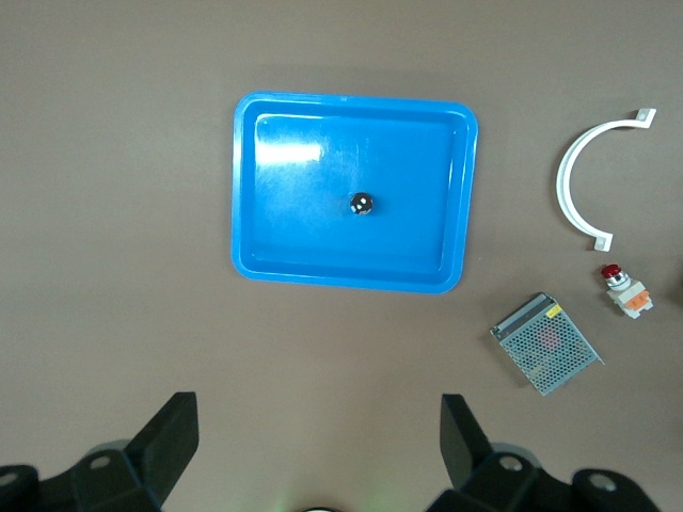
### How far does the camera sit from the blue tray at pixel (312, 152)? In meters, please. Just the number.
0.598

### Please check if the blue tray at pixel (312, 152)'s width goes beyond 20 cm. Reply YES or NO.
YES

